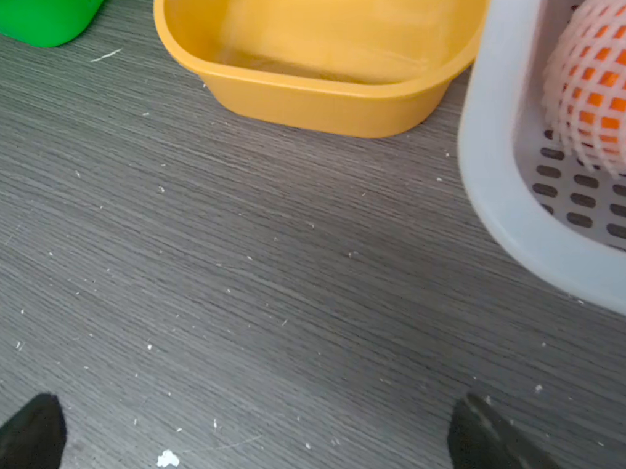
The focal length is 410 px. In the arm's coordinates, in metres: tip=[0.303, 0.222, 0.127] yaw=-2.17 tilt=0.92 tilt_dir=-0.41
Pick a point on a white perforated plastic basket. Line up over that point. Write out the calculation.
White perforated plastic basket: at (498, 123)
Going straight down, the gripper lands at: (320, 398)
Gap right in the picture ≈ 0.064 m
Gap up in the picture ≈ 0.067 m
Picture right, in the arm's axes = (cos(yaw), sin(yaw)) = (cos(-2.17), sin(-2.17)) = (-0.564, -0.826)
Picture up, in the arm's axes = (-sin(yaw), cos(yaw)) = (0.826, -0.564)
Move = gap right × picture right + gap up × picture up = 0.064 × (-0.564, -0.826) + 0.067 × (0.826, -0.564) = (0.019, -0.091) m
New position = tip + move = (0.303, 0.222) + (0.019, -0.091) = (0.322, 0.131) m
Distance to move = √(0.019² + (-0.091)²) = 0.093 m
Lined up before moving (within 0.02 m)? 0.093 ≥ 0.02, so no
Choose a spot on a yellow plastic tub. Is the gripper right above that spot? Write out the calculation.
Yellow plastic tub: at (306, 104)
Going straight down, the gripper lands at: (320, 398)
Gap right in the picture ≈ 0.005 m, after correcting for the viewing angle (in raw pixels, the point is left of the landing spot)
Gap up in the picture ≈ 0.116 m
Picture right, in the arm's axes = (cos(yaw), sin(yaw)) = (cos(-2.17), sin(-2.17)) = (-0.564, -0.826)
Picture up, in the arm's axes = (-sin(yaw), cos(yaw)) = (0.826, -0.564)
Move = gap right × picture right + gap up × picture up = 0.005 × (-0.564, -0.826) + 0.116 × (0.826, -0.564) = (0.093, -0.070) m
New position = tip + move = (0.303, 0.222) + (0.093, -0.070) = (0.396, 0.152) m
Distance to move = √(0.093² + (-0.070)²) = 0.116 m
Lined up (within 0.02 m)? 0.116 ≥ 0.02, so no
